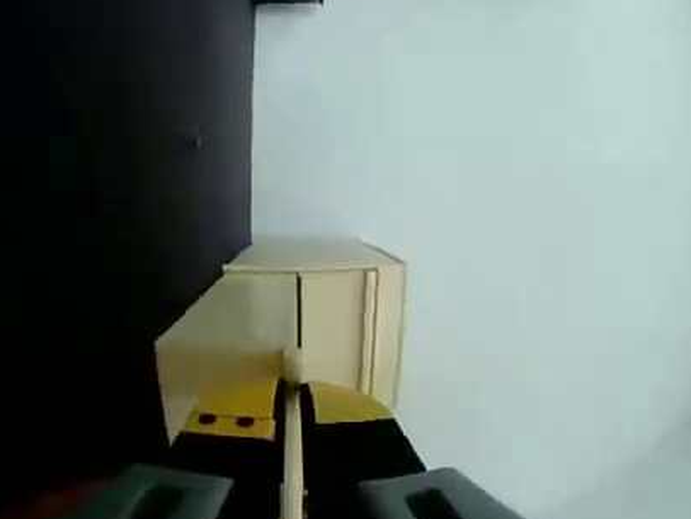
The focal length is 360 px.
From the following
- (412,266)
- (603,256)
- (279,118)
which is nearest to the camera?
(279,118)

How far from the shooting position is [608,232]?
44.3cm

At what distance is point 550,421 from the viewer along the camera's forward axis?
0.473 meters

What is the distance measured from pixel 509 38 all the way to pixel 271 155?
0.355 meters

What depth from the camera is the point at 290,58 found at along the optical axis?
1.142 ft

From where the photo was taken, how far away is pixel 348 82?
361 mm

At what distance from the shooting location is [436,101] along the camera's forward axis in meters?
0.378

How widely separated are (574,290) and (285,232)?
0.407m

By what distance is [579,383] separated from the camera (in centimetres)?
47.2

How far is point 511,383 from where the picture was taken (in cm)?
44.6

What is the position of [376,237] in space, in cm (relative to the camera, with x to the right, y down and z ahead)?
(3.4, -2.4, 38.9)

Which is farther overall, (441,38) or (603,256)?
(603,256)

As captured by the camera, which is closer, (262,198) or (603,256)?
(262,198)

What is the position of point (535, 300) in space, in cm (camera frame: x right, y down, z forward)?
(25.4, 6.0, 43.3)

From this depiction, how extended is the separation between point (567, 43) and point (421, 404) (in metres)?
0.552

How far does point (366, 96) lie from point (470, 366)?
13.79 inches

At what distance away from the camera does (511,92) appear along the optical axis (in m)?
0.390

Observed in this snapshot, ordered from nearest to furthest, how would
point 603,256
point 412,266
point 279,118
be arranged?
point 279,118
point 412,266
point 603,256

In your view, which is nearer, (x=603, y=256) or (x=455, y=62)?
(x=455, y=62)

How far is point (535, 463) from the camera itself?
485mm

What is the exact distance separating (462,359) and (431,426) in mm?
100

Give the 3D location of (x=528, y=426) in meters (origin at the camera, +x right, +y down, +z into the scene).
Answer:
(0.288, 0.263, 0.466)

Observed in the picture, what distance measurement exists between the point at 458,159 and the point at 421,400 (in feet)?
0.972
